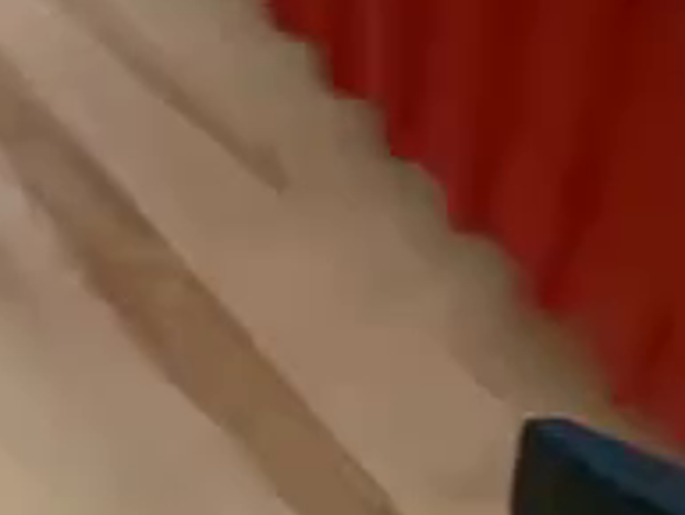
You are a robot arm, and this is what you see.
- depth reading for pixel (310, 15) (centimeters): 41.1
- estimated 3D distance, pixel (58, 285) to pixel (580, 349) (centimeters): 17.3
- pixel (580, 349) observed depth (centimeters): 37.8
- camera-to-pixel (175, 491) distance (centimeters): 36.0
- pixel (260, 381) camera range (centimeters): 37.8
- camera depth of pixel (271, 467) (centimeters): 36.3
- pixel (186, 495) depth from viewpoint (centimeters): 35.9
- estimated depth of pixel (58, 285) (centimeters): 40.1
